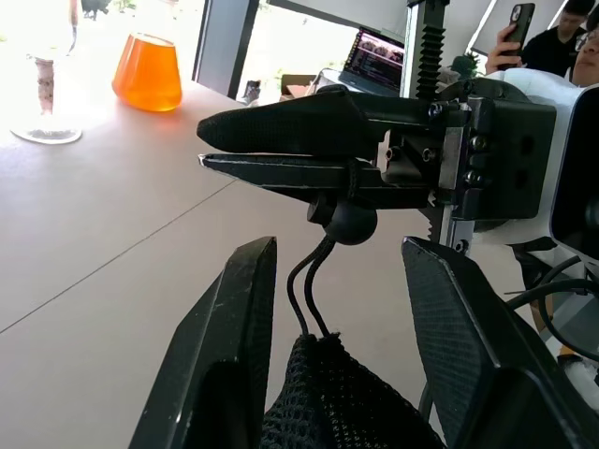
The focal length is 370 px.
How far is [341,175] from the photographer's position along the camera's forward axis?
0.402ft

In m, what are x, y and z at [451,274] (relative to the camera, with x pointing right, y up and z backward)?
(0.031, -0.010, -0.075)

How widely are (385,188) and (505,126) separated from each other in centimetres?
4.3

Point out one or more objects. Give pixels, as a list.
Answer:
- drawstring cord (308,284)

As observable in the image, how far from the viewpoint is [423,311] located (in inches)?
3.32

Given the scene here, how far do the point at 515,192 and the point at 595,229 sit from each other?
0.03m

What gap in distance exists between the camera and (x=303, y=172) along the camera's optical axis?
12.0 centimetres

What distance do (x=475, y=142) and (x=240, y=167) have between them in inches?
3.00

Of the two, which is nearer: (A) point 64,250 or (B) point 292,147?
(B) point 292,147

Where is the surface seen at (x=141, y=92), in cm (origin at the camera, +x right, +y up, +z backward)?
(-24.0, 20.5, -55.7)

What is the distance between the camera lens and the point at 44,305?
257 mm

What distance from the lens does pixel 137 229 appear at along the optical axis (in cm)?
34.8

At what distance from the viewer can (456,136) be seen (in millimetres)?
122

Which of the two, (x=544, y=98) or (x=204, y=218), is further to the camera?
(x=204, y=218)

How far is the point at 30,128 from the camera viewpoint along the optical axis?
0.42 meters

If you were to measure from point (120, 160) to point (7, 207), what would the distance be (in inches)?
5.54

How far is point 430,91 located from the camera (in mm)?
151

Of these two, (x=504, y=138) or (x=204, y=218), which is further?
(x=204, y=218)
